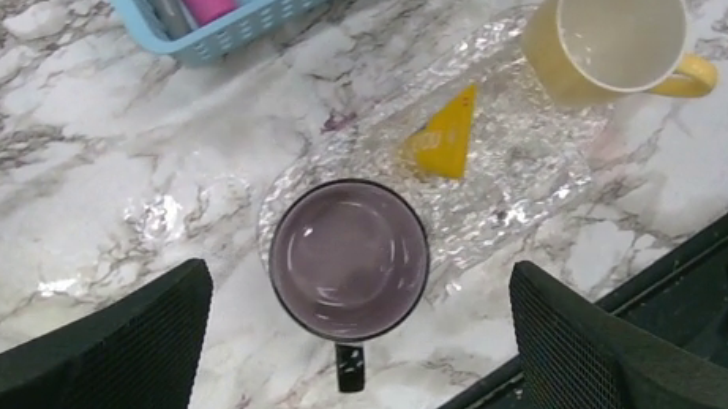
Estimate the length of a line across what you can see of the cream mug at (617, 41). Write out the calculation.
True size: about 9.0 cm
Opposite edges: (539, 78), (685, 10)
Size in the image = sqrt((685 - 539)^2 + (78 - 10)^2) = 161 px
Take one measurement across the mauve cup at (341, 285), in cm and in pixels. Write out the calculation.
True size: about 8.6 cm
Opposite edges: (295, 317), (424, 230)
Size in the image = sqrt((424 - 295)^2 + (317 - 230)^2) = 156 px
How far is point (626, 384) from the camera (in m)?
0.078
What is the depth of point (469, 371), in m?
0.440
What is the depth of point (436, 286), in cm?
43.8
